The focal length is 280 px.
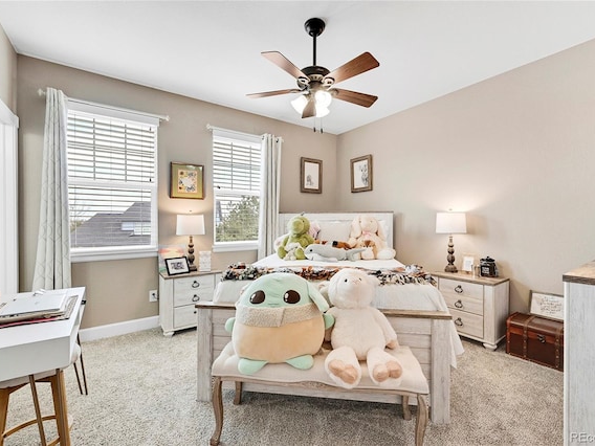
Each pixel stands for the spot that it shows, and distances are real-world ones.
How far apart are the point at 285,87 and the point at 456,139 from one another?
2.02 m

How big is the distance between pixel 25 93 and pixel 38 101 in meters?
0.09

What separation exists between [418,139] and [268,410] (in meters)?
3.33

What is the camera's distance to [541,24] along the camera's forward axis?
206cm

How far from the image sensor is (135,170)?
10.0 ft

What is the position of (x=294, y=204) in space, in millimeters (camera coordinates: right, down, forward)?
(-36, -280, 4279)

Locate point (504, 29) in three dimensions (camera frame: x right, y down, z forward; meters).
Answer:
(1.59, -1.48, 2.11)

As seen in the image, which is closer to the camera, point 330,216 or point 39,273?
point 39,273

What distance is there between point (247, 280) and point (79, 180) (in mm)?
2152

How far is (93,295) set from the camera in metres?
2.85

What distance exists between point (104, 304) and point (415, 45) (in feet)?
12.5

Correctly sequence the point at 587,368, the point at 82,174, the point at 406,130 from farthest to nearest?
the point at 406,130 → the point at 82,174 → the point at 587,368

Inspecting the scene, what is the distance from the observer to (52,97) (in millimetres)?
2554

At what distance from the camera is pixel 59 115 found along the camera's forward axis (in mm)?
2581

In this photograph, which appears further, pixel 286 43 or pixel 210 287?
pixel 210 287

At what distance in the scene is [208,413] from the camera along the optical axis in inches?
68.7

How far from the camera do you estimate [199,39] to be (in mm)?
2288

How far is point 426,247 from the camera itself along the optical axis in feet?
11.4

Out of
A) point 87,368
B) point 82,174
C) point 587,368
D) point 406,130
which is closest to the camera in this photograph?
point 587,368

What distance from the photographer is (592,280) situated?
1078mm

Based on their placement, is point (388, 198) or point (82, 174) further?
point (388, 198)

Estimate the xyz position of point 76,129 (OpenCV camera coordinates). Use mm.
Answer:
(-2152, -915, 2770)

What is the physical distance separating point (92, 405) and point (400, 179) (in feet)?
12.3
